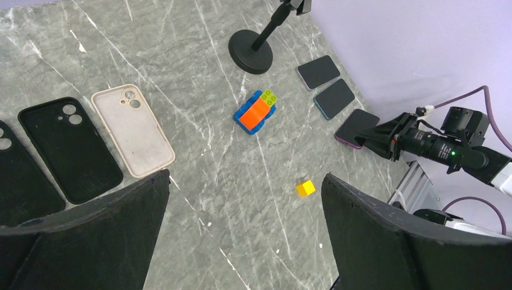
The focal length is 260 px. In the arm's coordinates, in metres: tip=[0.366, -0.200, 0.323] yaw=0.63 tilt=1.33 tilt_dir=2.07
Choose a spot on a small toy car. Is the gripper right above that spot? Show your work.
Small toy car: at (256, 111)
Going straight down, the gripper lands at: (157, 228)
Offset right in the picture ≈ 0.138 m
Offset up in the picture ≈ 0.214 m
Picture right, in the arm's axes = (cos(yaw), sin(yaw)) = (cos(0.63), sin(0.63)) = (0.808, 0.589)
Picture up, in the arm's axes = (-sin(yaw), cos(yaw)) = (-0.589, 0.808)
Move = offset right × picture right + offset up × picture up = 0.138 × (0.808, 0.589) + 0.214 × (-0.589, 0.808) = (-0.015, 0.254) m
New position = tip + move = (0.366, -0.200) + (-0.015, 0.254) = (0.351, 0.054) m
Length of the move = √((-0.015)² + 0.254²) = 0.254 m
Lined up (within 0.02 m)? 0.254 ≥ 0.02, so no
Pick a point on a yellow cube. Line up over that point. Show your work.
Yellow cube: at (305, 188)
Going straight down, the gripper lands at: (157, 228)
Offset right in the picture ≈ 0.270 m
Offset up in the picture ≈ 0.092 m
Picture right, in the arm's axes = (cos(yaw), sin(yaw)) = (cos(0.63), sin(0.63)) = (0.808, 0.589)
Picture up, in the arm's axes = (-sin(yaw), cos(yaw)) = (-0.589, 0.808)
Move = offset right × picture right + offset up × picture up = 0.270 × (0.808, 0.589) + 0.092 × (-0.589, 0.808) = (0.164, 0.233) m
New position = tip + move = (0.366, -0.200) + (0.164, 0.233) = (0.530, 0.033) m
Length of the move = √(0.164² + 0.233²) = 0.285 m
Lined up to begin with (within 0.02 m)? 0.285 ≥ 0.02, so no
